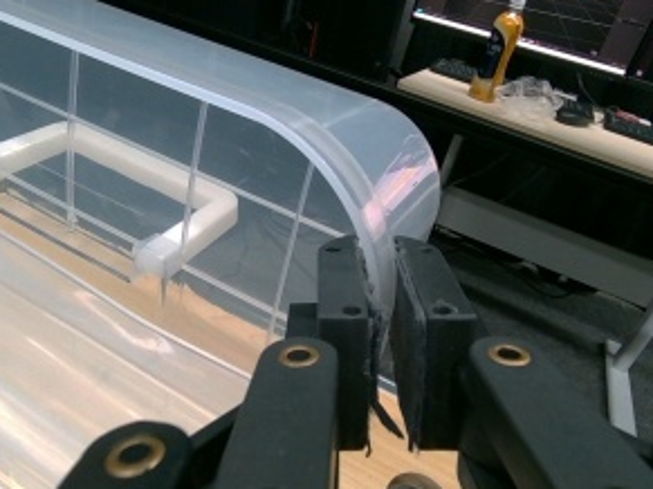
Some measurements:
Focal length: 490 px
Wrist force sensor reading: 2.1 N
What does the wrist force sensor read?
The wrist force sensor reads 2.1 N.

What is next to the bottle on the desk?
A crumpled piece of clear plastic is next to the bottle.

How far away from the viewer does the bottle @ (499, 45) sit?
1.07m

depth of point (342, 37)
1.68m

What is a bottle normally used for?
It is normally used for holding liquid.

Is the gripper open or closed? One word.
Open

